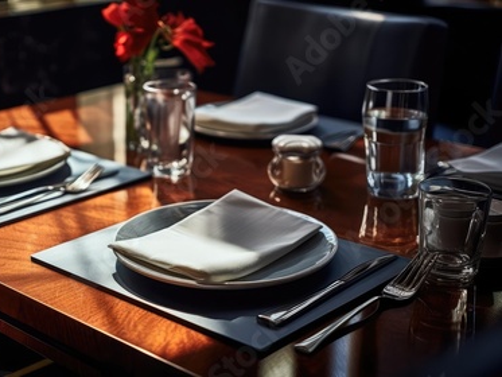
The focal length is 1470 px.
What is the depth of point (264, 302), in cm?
157.9
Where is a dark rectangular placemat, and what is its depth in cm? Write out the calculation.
Position in the image: (216, 303)
Edge pixels: (32, 260), (396, 273)
Span in pixels = √((396 - 32)² + (273 - 260)²) = 364 px
Real span ≈ 39.6 cm
Depth = focal length × real span / span in pixels = 1470 × 39.6 / 364 = 159.9 cm
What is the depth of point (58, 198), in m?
1.938
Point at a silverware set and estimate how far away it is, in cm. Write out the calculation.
Position in the image: (389, 292)
Edge pixels: (298, 350), (435, 260)
Span in pixels = √((435 - 298)² + (350 - 260)²) = 164 px
Real span ≈ 18.0 cm
Depth = focal length × real span / span in pixels = 1470 × 18.0 / 164 = 161.3 cm
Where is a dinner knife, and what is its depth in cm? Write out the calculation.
Position in the image: (320, 295)
Edge pixels: (260, 323), (396, 256)
Span in pixels = √((396 - 260)² + (323 - 256)²) = 152 px
Real span ≈ 15.8 cm
Depth = focal length × real span / span in pixels = 1470 × 15.8 / 152 = 152.8 cm
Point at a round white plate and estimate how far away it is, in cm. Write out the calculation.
Position in the image: (255, 279)
Edge pixels: (117, 238), (330, 260)
Span in pixels = √((330 - 117)² + (260 - 238)²) = 214 px
Real span ≈ 24.4 cm
Depth = focal length × real span / span in pixels = 1470 × 24.4 / 214 = 167.6 cm
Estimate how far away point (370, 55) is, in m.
2.491
